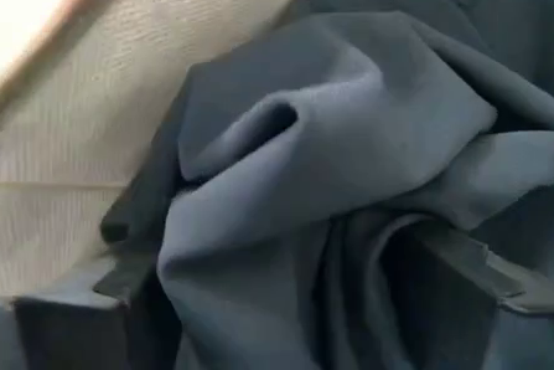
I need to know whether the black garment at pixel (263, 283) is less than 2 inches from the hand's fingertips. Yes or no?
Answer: yes
